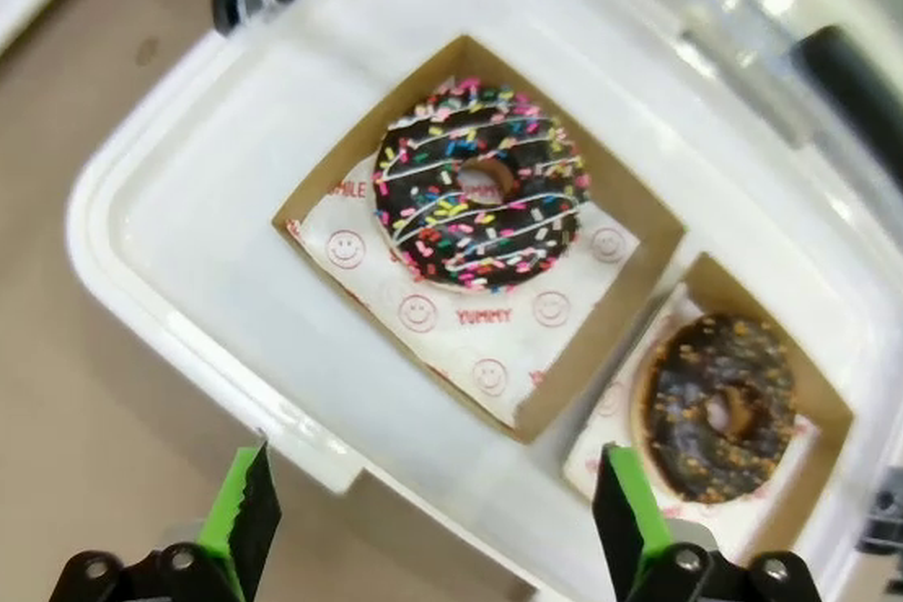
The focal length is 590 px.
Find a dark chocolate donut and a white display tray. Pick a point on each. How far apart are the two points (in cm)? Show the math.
Dark chocolate donut: pixel (457, 242), depth ≈ 23.5 cm
White display tray: pixel (173, 243), depth ≈ 24.6 cm
Difference in the image plane ≈ 12.5 cm
Depth difference = 24.6 - 23.5 = 1.1 cm
Straight-line distance = √(difference in the image plane² + depth difference²) = √(12.5² + 1.1²) = 12.5 cm
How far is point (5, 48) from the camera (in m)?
0.257
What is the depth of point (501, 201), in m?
0.252
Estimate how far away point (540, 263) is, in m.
0.242
